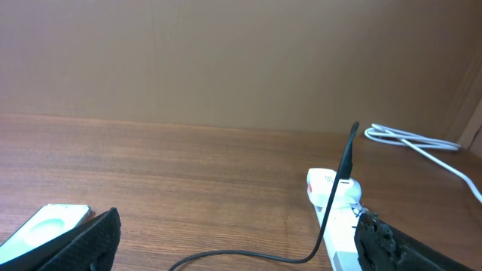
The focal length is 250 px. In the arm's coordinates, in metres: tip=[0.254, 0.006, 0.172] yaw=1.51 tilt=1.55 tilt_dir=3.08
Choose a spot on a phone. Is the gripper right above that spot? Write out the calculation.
Phone: at (57, 217)
Spot straight below the gripper: below the picture
Offset right in the picture ~ -0.233 m
Offset up in the picture ~ 0.171 m
Picture right, in the arm's axes = (cos(yaw), sin(yaw)) = (cos(1.51), sin(1.51)) = (0.061, 0.998)
Picture up, in the arm's axes = (-sin(yaw), cos(yaw)) = (-0.998, 0.061)
Move = offset right * picture right + offset up * picture up = -0.233 * (0.061, 0.998) + 0.171 * (-0.998, 0.061) = (-0.185, -0.222) m
Goal = tip + move = (0.254, 0.006) + (-0.185, -0.222) = (0.069, -0.216) m
Length of the move = sqrt((-0.185)**2 + (-0.222)**2) = 0.289 m
Lined up (within 0.02 m)? 0.289 >= 0.02, so no
